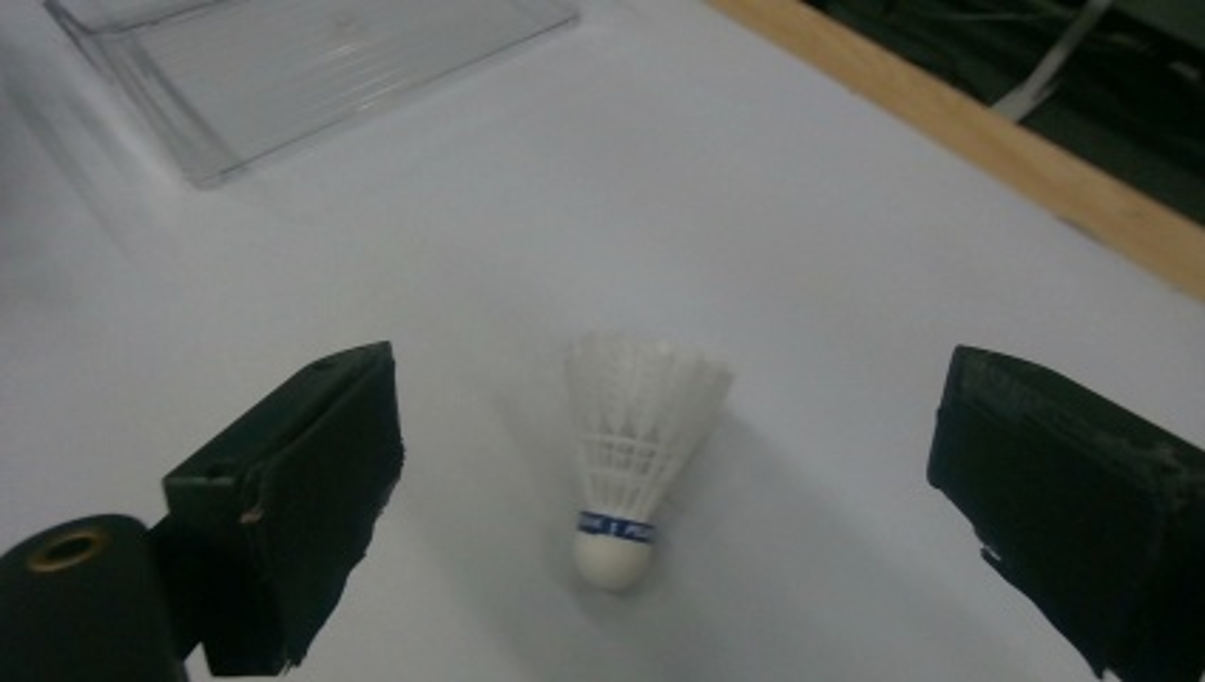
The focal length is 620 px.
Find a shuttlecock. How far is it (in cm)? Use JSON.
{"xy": [646, 387], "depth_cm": 19.8}
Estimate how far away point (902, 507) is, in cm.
23.8
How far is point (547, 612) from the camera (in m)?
0.21
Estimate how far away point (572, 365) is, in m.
0.22
